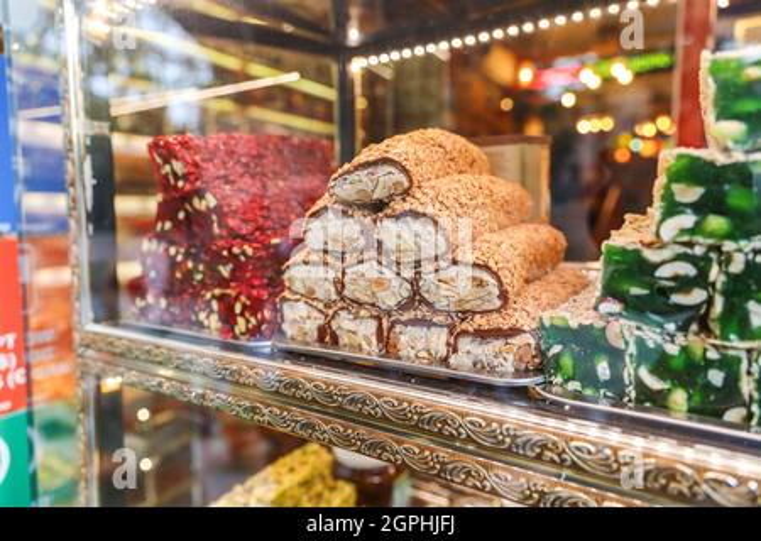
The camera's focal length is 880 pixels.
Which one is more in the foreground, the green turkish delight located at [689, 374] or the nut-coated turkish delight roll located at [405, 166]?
the green turkish delight
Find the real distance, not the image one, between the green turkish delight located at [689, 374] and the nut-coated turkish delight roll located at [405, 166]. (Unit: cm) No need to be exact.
~22 cm
